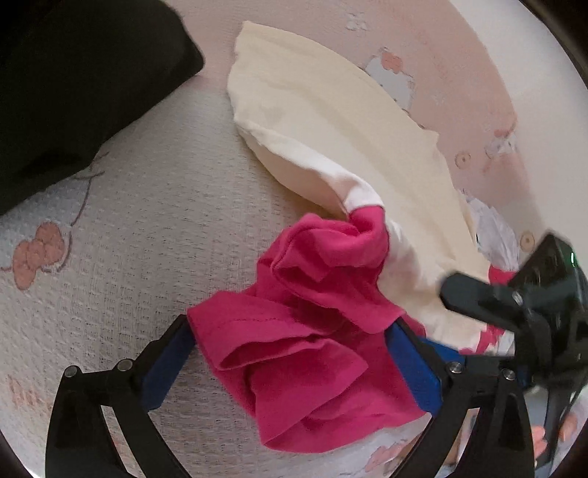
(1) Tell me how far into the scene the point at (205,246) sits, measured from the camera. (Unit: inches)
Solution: The point at (205,246) sits about 5.2 inches away.
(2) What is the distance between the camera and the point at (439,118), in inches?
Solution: 16.0 inches or so.
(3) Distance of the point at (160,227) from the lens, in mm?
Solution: Around 121 millimeters.
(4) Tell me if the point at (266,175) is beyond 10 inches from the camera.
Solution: No
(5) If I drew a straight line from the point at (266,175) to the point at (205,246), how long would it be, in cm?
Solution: Straight line: 7.5 centimeters.
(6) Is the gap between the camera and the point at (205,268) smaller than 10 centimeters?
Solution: No
